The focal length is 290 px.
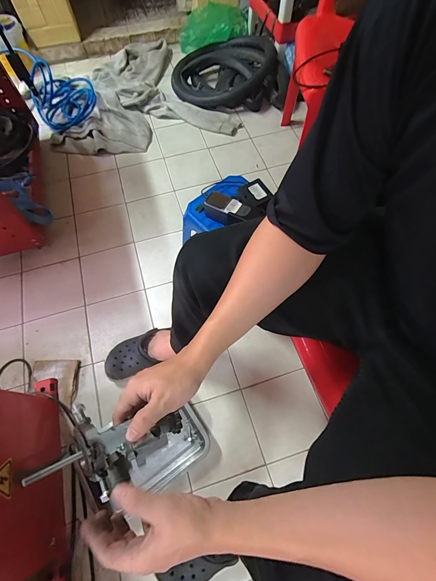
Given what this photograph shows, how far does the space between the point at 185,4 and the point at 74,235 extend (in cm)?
169.5

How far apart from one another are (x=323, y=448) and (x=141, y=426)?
0.231 m

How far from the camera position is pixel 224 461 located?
2.544 feet

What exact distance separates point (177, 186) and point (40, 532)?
1.165 metres

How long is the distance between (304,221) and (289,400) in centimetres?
66.6

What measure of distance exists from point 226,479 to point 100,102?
5.488 feet

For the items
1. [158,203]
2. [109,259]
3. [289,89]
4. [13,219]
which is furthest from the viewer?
[289,89]

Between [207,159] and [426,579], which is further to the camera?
[207,159]

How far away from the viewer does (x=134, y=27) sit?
1.790 metres

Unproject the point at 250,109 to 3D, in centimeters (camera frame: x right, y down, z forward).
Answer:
(16.1, -90.9, 147.1)

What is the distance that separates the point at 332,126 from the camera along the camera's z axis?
271mm

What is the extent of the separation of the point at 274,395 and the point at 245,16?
211.9 cm

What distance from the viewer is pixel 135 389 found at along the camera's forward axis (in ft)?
1.097

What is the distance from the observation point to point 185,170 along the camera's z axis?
50.52 inches

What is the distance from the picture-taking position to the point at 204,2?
166.4cm

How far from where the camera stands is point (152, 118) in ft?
4.706

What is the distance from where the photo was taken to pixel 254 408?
84.7cm

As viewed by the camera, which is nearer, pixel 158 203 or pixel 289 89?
pixel 158 203

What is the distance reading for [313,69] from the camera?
0.891m

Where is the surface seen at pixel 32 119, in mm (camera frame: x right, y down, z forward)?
(-856, -790, 1351)

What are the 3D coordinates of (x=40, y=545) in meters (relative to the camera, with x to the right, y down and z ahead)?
(-0.397, 0.572, 0.658)

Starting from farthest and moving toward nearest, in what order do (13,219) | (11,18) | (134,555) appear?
(11,18) > (13,219) > (134,555)

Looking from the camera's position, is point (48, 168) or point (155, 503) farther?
point (48, 168)
